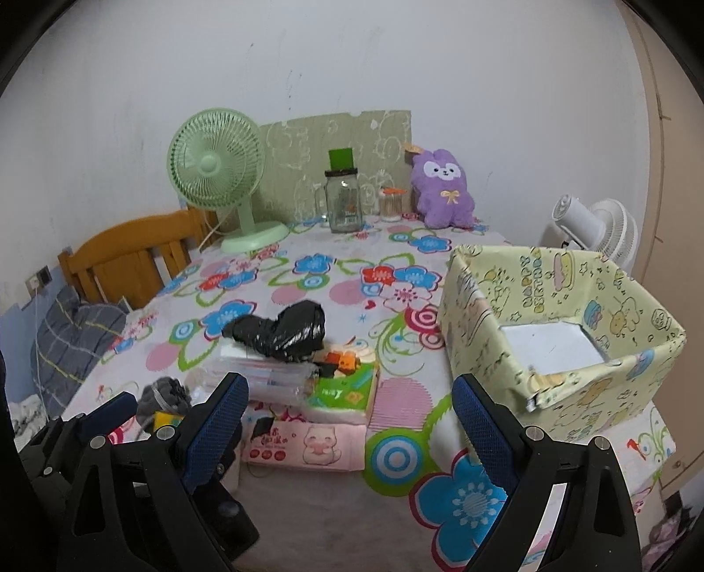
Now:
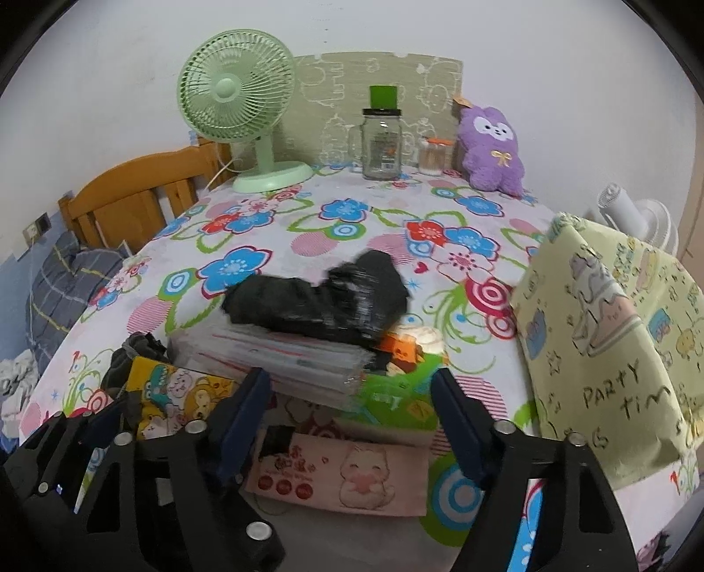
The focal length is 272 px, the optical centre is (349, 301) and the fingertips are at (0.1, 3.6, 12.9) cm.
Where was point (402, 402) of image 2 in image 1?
[343, 393]
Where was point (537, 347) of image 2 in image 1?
[451, 350]
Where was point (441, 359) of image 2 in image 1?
[373, 365]
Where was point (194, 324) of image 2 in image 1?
[201, 360]
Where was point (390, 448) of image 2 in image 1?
[337, 425]
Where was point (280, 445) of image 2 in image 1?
[265, 429]
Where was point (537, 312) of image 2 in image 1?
[449, 324]
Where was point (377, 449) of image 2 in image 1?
[328, 427]
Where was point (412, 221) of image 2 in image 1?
[367, 267]
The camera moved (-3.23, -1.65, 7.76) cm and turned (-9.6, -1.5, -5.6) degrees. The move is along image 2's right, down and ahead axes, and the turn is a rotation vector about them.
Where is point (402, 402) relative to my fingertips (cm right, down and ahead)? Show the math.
In image 1: (343, 393)
Lens distortion: too large to triangulate
Depth ≈ 13.2 cm
Right of the camera ≈ 2.7 cm
Down from the camera ≈ 5.2 cm
Offset = (right, down, depth) − fingertips = (2.7, 5.2, 13.2) − (0.1, 3.6, 12.9) = (2.6, 1.6, 0.3) cm
Would the fingertips close on that exact spot? maybe
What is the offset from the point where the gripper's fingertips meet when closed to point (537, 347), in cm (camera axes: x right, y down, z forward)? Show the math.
In image 1: (451, 350)
Lens distortion: too large to triangulate
Depth ≈ 14.4 cm
Right of the camera ≈ 12.2 cm
Down from the camera ≈ 3.0 cm
Offset = (right, down, depth) − fingertips = (12.2, 3.0, 14.4) − (0.1, 3.6, 12.9) = (12.1, -0.6, 1.5) cm
Would the fingertips close on that exact spot? no
